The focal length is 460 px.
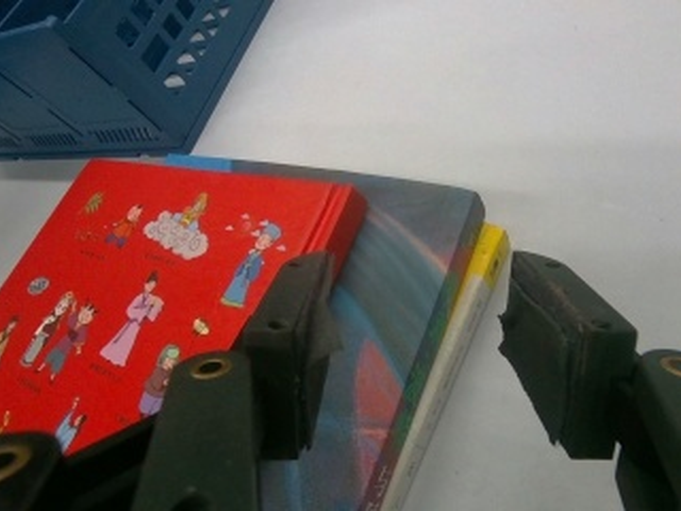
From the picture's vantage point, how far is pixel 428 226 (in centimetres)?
15.4

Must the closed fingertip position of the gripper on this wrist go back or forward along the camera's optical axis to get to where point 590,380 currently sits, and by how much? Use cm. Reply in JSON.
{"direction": "back", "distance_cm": 4.3}

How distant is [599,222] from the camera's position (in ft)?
0.528

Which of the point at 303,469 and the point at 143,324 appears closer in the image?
the point at 303,469

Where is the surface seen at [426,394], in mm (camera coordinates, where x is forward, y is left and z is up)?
(146, -28, -44)

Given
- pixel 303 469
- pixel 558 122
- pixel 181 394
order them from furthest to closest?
pixel 558 122 > pixel 303 469 > pixel 181 394

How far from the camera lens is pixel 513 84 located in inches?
8.22

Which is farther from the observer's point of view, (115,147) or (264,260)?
(115,147)

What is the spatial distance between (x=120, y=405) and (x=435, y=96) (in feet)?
0.622

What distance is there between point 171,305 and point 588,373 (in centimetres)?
14.4

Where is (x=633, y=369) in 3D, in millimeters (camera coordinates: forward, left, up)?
(66, -44, -17)

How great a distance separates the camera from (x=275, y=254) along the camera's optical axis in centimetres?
16.0

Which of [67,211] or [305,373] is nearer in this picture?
[305,373]

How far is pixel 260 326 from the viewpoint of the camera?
0.239ft

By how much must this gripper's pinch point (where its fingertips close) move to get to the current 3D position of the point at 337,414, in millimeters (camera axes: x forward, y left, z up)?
(28, 19, -41)

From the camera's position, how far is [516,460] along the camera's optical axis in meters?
0.139

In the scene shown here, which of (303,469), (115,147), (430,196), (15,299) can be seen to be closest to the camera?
(303,469)

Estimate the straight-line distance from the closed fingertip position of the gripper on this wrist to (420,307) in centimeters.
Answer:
3.4

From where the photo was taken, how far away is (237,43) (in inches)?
12.80

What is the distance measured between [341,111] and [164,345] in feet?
0.506

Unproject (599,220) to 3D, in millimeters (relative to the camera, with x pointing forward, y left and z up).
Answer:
(162, -95, 13)

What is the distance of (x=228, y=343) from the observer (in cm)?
14.9

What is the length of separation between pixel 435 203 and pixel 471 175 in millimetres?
48

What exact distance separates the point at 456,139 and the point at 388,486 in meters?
0.147

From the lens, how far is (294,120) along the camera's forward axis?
0.880 ft

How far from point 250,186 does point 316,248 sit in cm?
4.7

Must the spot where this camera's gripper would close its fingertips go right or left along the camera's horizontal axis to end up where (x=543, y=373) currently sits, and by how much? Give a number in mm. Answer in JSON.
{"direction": "right", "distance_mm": 18}
